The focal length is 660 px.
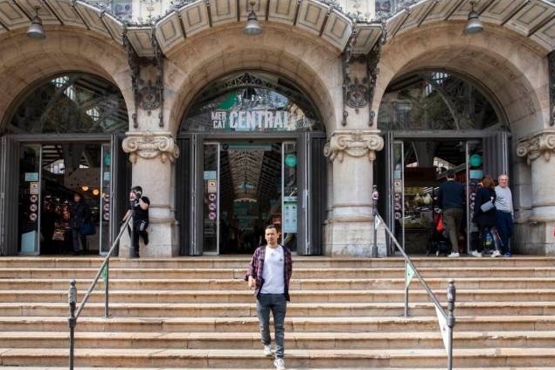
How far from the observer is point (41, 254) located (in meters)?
15.7

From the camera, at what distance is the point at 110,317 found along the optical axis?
9513 mm

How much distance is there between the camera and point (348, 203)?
13.3 metres

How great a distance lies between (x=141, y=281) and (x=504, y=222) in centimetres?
709

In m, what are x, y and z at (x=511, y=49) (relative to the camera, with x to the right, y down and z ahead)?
(4.95, -2.87, 13.93)

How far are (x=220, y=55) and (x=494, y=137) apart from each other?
21.0 ft

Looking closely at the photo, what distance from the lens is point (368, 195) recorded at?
13395 millimetres

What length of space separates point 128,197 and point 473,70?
8344mm

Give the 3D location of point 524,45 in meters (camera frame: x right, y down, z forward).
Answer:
(5.24, -2.94, 13.93)

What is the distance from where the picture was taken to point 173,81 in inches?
537

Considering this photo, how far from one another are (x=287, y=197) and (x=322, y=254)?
1528 millimetres

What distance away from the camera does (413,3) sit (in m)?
12.1

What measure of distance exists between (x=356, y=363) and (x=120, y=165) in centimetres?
845

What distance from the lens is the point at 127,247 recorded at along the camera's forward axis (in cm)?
1313

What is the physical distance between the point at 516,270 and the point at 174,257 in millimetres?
6334

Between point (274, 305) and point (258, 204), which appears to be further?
point (258, 204)

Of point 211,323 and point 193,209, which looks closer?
point 211,323

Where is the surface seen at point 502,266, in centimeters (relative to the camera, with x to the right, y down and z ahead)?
(390, 141, 1149)

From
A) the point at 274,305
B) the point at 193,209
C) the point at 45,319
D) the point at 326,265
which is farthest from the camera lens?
the point at 193,209

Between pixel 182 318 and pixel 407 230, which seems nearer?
pixel 182 318

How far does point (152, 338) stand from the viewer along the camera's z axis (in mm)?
8748

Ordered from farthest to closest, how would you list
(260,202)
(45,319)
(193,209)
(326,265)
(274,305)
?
(260,202)
(193,209)
(326,265)
(45,319)
(274,305)

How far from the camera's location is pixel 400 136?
1498 cm
